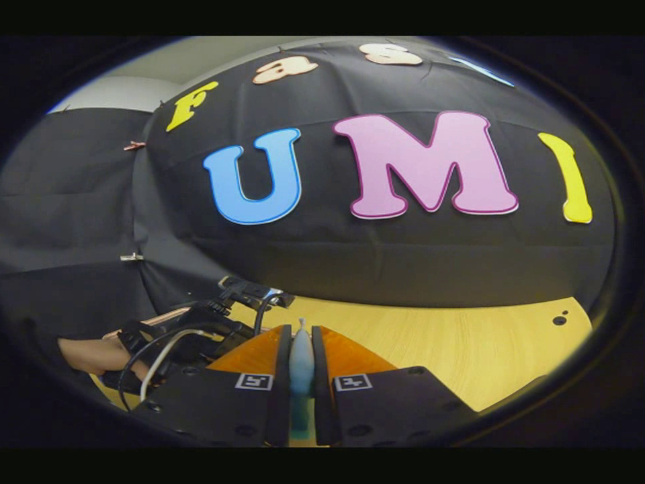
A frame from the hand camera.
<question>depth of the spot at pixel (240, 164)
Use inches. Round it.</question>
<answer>20</answer>
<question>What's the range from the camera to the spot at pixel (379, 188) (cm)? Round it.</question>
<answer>40</answer>
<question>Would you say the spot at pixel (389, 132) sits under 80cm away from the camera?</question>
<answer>Yes.</answer>
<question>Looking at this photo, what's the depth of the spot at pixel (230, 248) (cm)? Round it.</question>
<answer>63</answer>
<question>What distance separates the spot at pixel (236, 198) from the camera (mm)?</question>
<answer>549</answer>
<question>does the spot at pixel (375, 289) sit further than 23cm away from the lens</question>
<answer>Yes.</answer>
